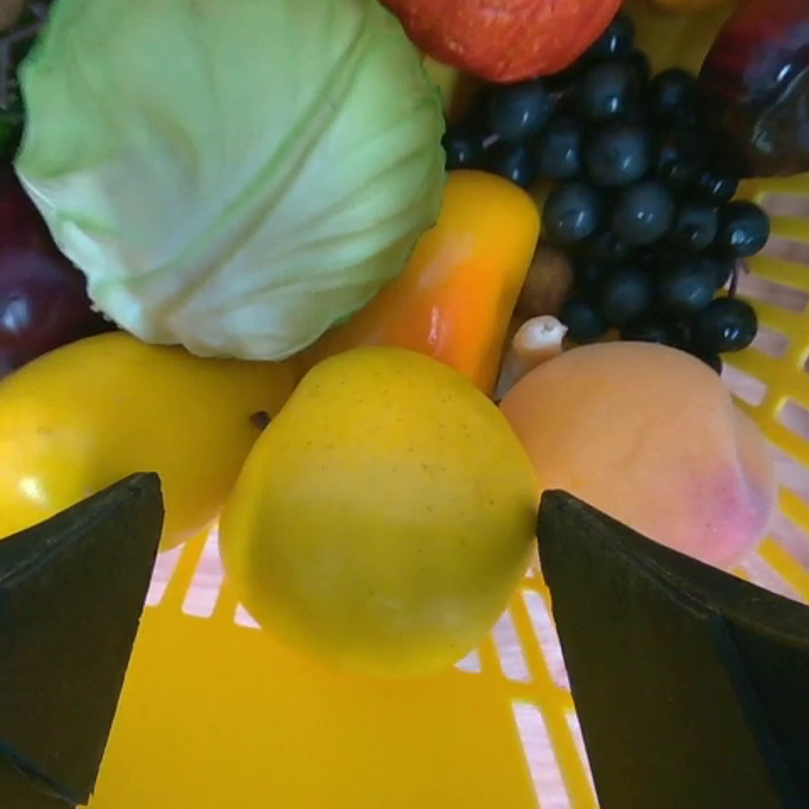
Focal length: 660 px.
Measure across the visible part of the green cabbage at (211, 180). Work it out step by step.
Physical size ≈ 9.7 cm
Edge pixels: (19, 180), (445, 180)
Size in pixels = 445 - 19 = 426 px
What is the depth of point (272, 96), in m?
0.13
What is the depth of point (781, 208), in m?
0.21
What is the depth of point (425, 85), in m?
0.15
